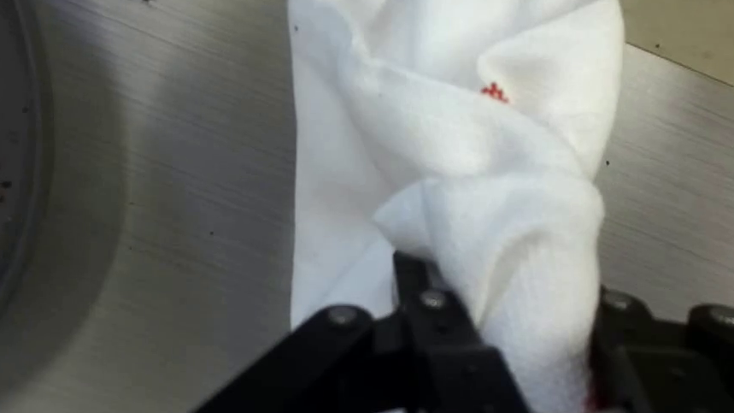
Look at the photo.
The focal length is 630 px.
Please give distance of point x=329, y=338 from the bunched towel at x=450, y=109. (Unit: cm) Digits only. 6.1
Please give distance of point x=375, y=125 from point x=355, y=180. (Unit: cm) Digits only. 2.0
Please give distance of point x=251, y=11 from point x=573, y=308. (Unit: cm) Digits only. 23.2
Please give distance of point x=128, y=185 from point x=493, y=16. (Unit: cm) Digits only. 22.1
